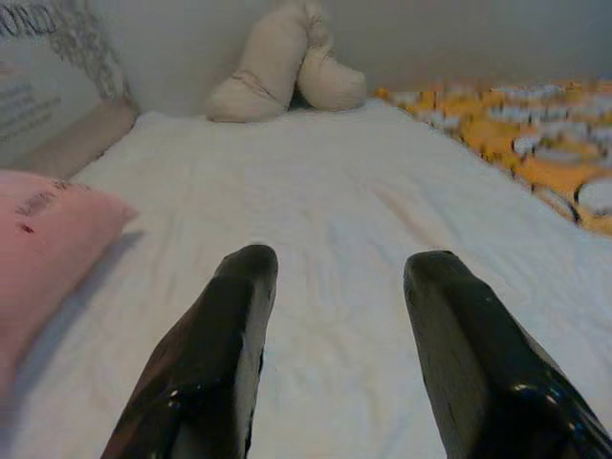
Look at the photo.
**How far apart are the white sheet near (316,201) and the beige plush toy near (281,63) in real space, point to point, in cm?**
Close to 64.8 cm.

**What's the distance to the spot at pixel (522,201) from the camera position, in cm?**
It's 56.4 cm away.

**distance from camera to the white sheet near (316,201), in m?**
0.614 m.

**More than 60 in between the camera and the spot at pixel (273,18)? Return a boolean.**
false

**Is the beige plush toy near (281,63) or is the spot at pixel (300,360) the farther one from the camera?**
The beige plush toy near (281,63) lies farther out.

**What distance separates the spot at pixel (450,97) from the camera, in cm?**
It's about 116.5 cm away.

